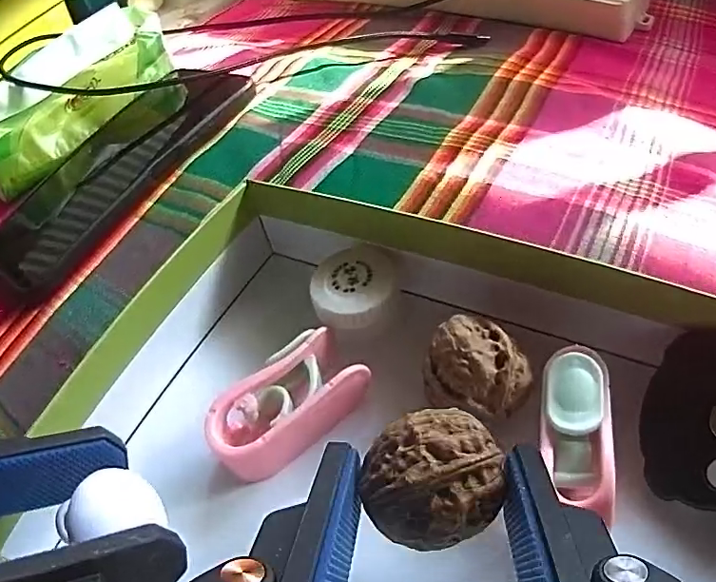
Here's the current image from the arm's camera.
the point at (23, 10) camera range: 35.3 cm
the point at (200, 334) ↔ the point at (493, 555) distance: 11.8 cm
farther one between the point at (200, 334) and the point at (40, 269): the point at (40, 269)
